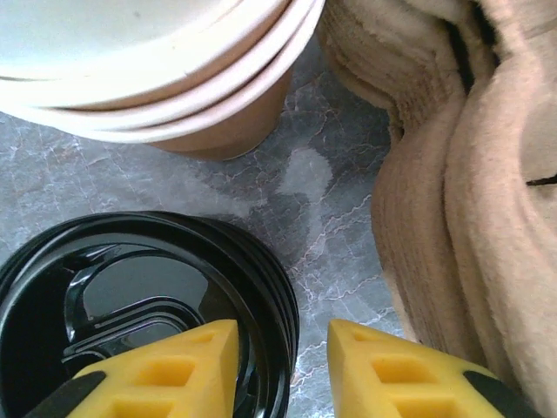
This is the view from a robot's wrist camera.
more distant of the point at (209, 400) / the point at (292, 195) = point at (292, 195)
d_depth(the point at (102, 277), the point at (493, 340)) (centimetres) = 4.9
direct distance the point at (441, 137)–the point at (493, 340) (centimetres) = 4.4
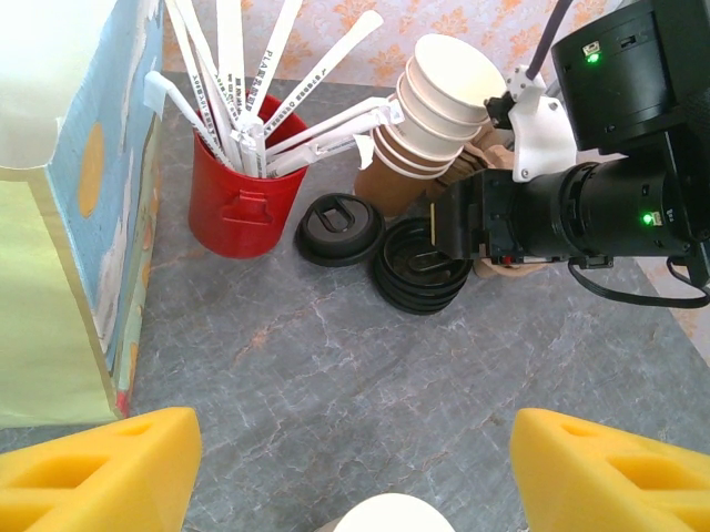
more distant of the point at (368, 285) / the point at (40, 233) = point at (368, 285)
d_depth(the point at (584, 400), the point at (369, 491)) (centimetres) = 12.1
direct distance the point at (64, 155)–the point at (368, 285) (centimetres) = 35.2
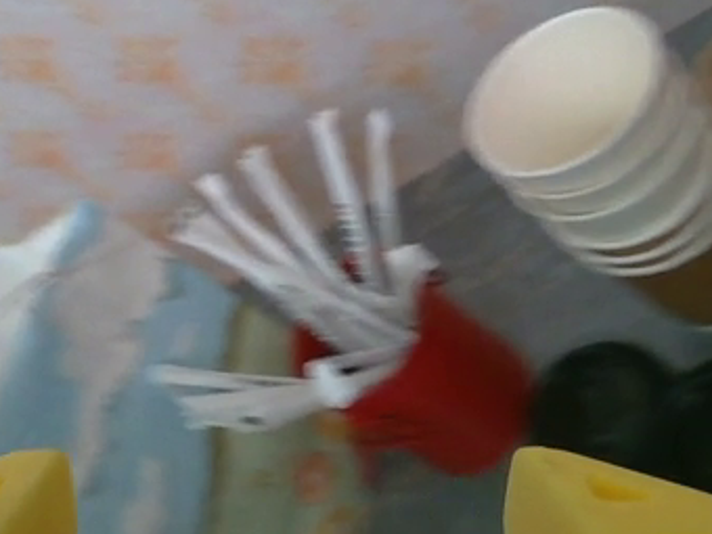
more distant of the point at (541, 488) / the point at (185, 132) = point at (185, 132)
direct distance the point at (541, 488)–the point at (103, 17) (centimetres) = 56.0
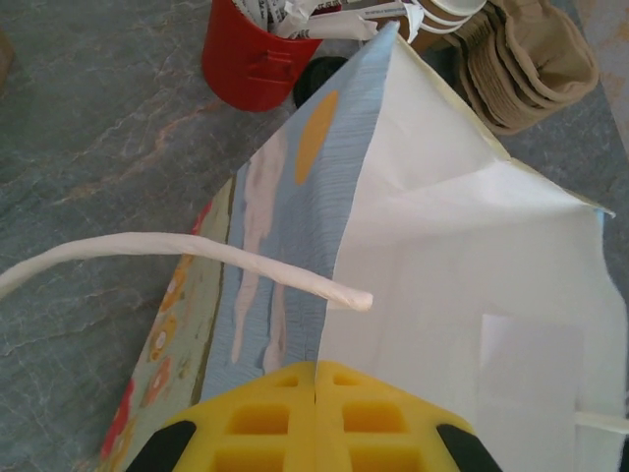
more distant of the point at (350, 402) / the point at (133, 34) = point at (133, 34)
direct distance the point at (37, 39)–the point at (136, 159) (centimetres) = 12.5
